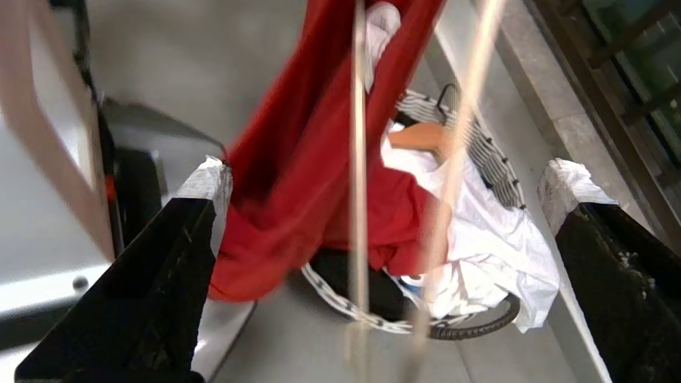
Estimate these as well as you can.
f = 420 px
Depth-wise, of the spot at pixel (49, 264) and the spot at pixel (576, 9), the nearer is the spot at pixel (49, 264).
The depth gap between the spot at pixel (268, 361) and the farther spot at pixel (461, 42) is 22.8 centimeters.
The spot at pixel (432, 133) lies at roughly 62.2 centimeters from the camera.
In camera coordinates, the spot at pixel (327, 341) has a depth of 80.0 centimeters.
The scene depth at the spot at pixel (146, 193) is 58.8 centimeters.
